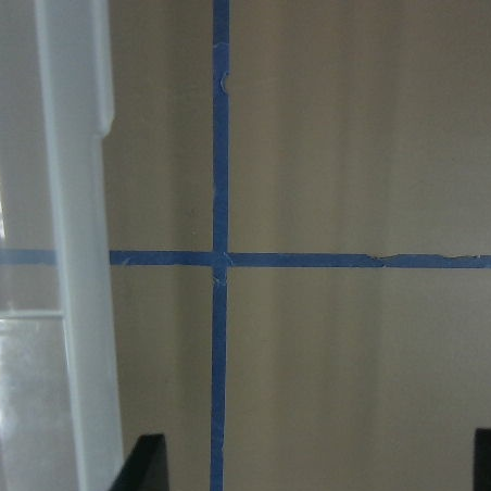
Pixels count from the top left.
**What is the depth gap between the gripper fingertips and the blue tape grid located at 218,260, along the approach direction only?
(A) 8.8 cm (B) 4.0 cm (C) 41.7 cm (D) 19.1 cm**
D

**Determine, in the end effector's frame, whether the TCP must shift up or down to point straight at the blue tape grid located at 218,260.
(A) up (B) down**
A

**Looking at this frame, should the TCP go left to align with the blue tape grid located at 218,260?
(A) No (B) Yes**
B

